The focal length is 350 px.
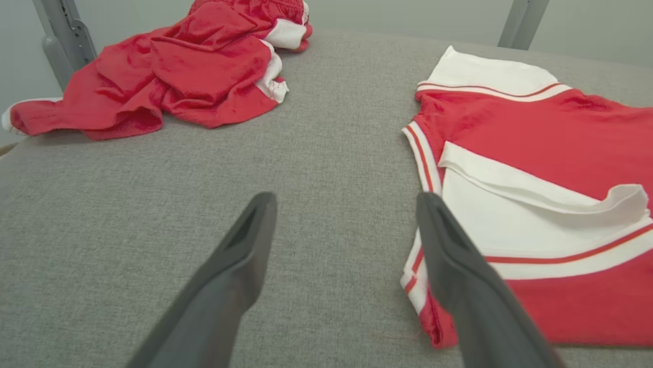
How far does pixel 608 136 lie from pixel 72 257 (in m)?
0.42

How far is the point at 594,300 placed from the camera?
192 mm

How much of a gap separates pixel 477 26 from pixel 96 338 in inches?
33.37

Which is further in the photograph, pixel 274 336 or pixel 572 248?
pixel 572 248

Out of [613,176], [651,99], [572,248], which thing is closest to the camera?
[572,248]

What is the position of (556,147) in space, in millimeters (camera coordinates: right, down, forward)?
(189, -30, 280)

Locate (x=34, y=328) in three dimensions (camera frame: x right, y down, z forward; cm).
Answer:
(-15.3, 7.6, 18.1)

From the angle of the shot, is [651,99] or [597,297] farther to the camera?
[651,99]

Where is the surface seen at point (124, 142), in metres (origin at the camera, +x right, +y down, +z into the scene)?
(-0.157, -0.032, 0.274)

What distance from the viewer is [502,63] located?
1.293ft

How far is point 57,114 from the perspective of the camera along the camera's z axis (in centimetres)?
27.2

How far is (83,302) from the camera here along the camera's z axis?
0.19 m

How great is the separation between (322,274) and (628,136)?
0.31m

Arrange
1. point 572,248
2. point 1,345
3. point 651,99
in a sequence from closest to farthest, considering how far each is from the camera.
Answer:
point 1,345, point 572,248, point 651,99

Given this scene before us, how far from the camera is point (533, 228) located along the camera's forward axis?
0.22m

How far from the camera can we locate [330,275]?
20.5 centimetres

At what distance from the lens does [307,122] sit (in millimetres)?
296

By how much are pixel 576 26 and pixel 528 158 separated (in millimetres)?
691

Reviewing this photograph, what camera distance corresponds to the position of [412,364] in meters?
0.18

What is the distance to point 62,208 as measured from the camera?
22.8 centimetres

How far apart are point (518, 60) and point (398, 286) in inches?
14.88

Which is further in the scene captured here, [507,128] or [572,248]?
[507,128]

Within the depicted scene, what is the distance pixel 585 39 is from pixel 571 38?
0.102 ft
